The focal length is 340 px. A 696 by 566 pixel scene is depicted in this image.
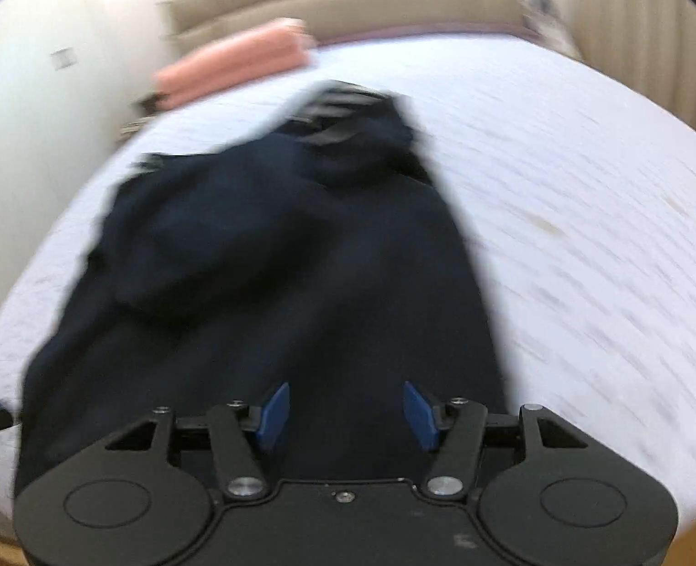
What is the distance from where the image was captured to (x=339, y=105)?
1.407ft

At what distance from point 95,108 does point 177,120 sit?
1038 millimetres

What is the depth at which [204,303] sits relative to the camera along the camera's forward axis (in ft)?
0.859

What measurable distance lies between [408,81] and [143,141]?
799 millimetres

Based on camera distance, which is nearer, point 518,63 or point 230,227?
point 230,227

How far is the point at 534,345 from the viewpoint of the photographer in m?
0.233

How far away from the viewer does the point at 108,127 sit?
1.433m

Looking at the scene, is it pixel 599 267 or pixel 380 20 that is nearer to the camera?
pixel 599 267

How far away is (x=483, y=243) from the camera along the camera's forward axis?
312 millimetres

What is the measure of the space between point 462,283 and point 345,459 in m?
0.162

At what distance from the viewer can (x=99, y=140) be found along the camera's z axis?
53.64 inches

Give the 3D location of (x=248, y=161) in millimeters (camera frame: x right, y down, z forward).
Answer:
(-115, -144, 366)

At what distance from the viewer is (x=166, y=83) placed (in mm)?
1006

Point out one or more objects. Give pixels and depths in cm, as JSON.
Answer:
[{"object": "garment", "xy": [275, 260], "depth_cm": 27.5}]

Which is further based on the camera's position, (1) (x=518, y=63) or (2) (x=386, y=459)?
(1) (x=518, y=63)

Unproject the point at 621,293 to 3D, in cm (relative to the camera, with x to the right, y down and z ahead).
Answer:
(25.9, 0.5, 24.3)

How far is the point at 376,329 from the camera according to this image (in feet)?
0.800

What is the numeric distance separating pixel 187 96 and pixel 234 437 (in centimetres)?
138.7
